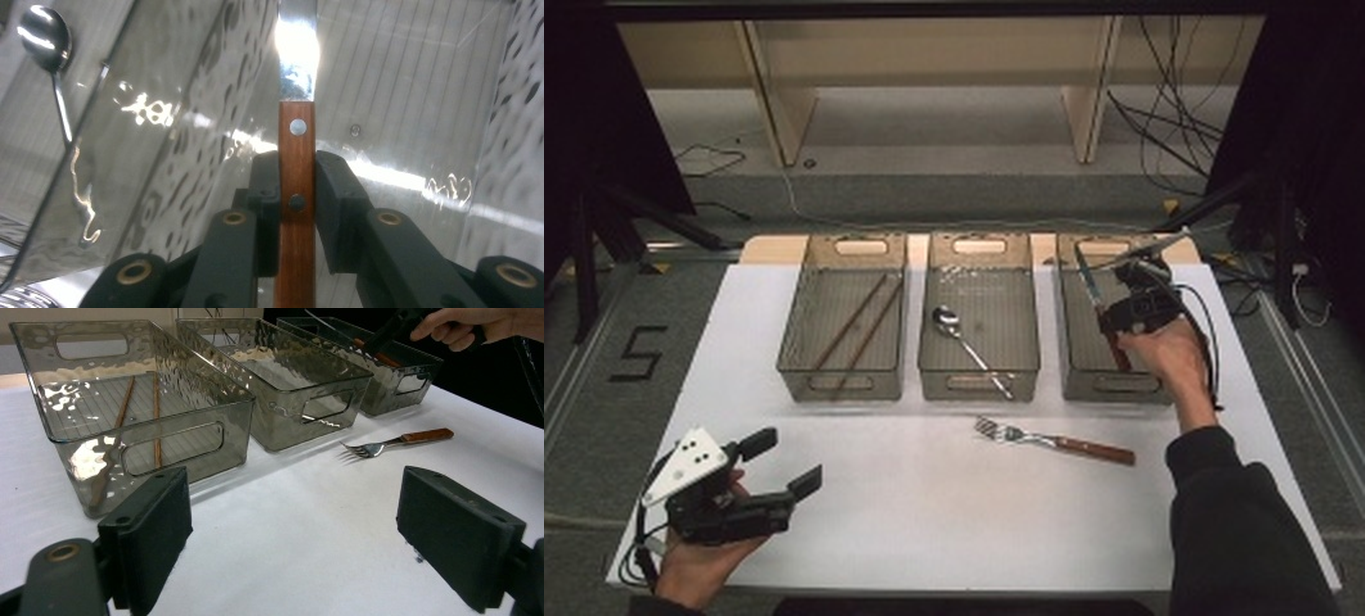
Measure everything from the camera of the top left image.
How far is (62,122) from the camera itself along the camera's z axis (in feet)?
0.68

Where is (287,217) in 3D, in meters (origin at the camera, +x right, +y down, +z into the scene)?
(0.006, 0.021, 0.092)

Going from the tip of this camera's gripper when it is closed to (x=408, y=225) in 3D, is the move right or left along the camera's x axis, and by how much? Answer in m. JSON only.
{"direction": "right", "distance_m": 0.023}

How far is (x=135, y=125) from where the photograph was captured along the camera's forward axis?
151 millimetres

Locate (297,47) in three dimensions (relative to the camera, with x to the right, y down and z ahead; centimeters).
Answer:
(1.0, -4.0, 10.3)

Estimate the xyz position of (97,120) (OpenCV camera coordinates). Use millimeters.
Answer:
(-79, -15, 125)

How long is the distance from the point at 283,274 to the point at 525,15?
20.9 cm

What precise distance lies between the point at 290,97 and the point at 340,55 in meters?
0.11

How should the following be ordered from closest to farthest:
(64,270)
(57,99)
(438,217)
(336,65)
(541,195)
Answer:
(541,195), (64,270), (438,217), (336,65), (57,99)

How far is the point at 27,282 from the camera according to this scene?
0.12 meters

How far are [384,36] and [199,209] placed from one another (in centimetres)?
16.8

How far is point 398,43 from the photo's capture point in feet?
0.62

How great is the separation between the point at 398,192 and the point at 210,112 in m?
0.12

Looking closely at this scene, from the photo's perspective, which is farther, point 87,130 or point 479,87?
point 479,87

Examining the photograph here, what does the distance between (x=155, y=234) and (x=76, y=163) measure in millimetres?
46

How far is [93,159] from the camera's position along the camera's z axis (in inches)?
5.08

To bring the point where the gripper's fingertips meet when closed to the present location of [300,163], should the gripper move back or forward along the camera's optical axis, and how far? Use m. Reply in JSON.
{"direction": "back", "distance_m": 0.020}

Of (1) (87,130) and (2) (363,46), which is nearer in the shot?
(1) (87,130)

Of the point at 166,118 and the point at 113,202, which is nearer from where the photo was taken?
the point at 113,202

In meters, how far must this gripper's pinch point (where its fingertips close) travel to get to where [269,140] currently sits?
0.07

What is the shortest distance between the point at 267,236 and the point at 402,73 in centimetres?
16.0

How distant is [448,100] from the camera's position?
0.576 feet

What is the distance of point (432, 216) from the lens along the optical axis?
6.41 inches

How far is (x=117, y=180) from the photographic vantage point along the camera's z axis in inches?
5.90

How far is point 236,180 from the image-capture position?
0.18 m

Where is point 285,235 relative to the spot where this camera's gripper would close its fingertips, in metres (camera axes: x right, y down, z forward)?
(-0.004, 0.018, -0.020)

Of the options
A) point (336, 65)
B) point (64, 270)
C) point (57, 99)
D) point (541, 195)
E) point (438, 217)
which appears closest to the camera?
point (541, 195)
